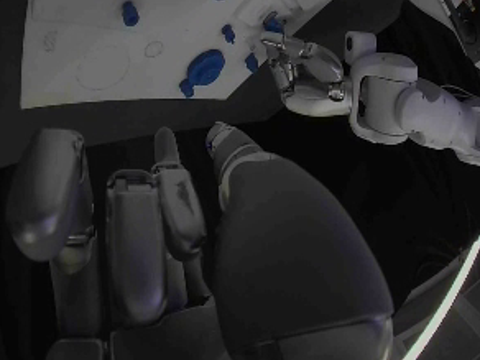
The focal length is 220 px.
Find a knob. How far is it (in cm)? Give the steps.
Position in the image: (201, 74)
Edges: (190, 79), (223, 57)
Size in the image = √((223 - 190)² + (79 - 57)²) = 40 px
True size ≈ 5.6 cm
Distance = focal length · true size / size in the image = 220 · 5.6 / 40 = 30.8 cm
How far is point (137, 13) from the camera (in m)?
0.155
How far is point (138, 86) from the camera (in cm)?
28.2
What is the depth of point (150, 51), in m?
0.238
